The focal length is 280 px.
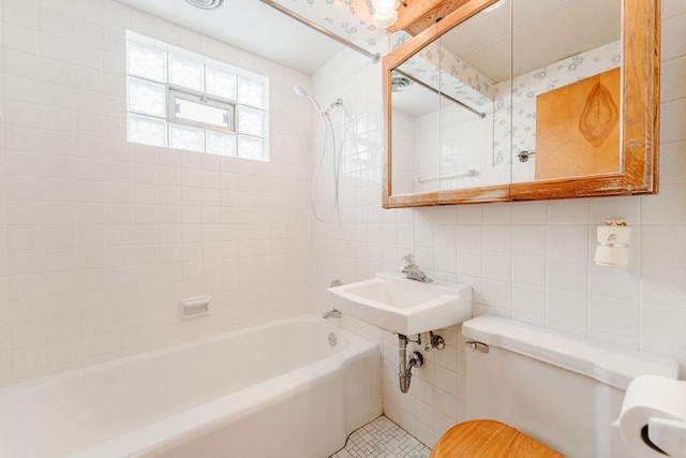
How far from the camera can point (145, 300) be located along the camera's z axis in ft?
5.21

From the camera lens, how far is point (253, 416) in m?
1.12

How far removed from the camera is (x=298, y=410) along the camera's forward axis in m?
1.25

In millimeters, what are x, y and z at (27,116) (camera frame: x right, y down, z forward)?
(-1474, -525, 1293)

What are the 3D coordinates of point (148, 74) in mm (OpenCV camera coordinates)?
(-1182, -938, 1684)

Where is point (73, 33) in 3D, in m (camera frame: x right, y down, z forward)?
(-1.35, -0.98, 1.39)

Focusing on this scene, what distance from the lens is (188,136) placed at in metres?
1.79

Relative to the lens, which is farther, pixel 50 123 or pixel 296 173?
pixel 296 173

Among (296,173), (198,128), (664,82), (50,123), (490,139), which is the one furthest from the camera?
(296,173)

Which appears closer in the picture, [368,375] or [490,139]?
[490,139]

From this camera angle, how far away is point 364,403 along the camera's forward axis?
1.57 meters

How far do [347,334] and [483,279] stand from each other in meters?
1.00

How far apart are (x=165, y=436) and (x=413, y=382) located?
3.64ft

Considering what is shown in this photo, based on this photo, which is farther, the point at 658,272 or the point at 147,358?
the point at 147,358

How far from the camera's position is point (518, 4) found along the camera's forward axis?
1.02 m

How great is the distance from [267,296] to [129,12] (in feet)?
6.16

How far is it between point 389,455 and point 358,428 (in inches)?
9.0

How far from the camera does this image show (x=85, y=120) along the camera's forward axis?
1.42 metres

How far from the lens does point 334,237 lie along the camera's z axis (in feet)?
6.57

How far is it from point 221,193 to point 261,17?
1071 mm

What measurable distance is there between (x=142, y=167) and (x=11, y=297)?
2.69ft

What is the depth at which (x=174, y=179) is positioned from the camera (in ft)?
5.46

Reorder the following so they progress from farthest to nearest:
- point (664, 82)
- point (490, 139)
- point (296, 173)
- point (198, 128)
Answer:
point (296, 173) → point (198, 128) → point (490, 139) → point (664, 82)
